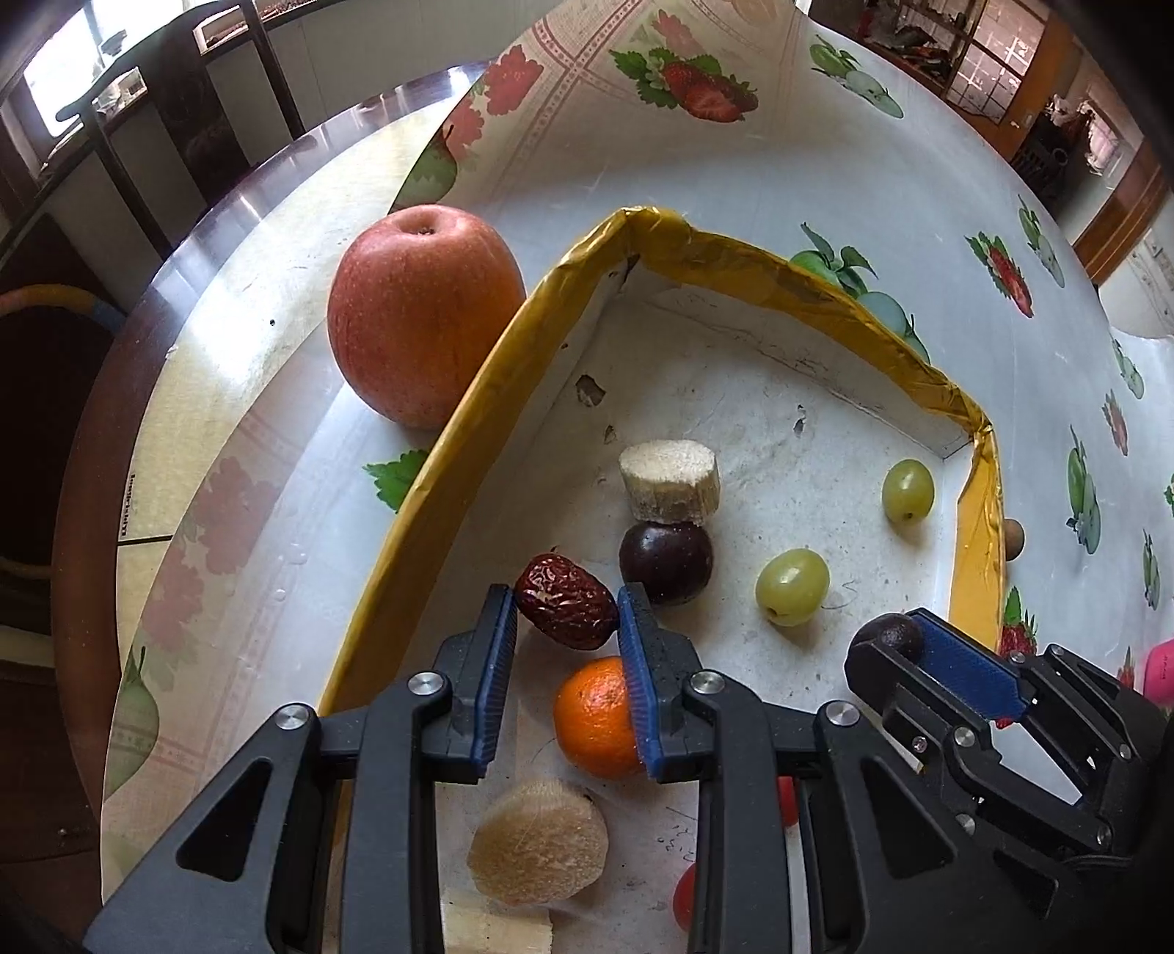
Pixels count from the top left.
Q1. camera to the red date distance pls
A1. 11.6 centimetres.

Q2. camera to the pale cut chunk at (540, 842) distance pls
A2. 8.8 centimetres.

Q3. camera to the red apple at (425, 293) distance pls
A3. 11.1 centimetres.

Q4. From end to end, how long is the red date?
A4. 2.9 centimetres.

